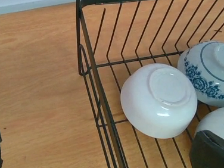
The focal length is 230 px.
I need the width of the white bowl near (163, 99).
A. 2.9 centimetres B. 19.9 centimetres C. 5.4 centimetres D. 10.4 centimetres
D
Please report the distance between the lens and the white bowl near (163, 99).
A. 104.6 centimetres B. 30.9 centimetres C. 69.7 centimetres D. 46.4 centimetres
B
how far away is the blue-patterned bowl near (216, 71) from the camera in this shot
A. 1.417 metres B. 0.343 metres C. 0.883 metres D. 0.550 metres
B
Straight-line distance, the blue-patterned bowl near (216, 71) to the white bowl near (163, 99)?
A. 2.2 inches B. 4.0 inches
B
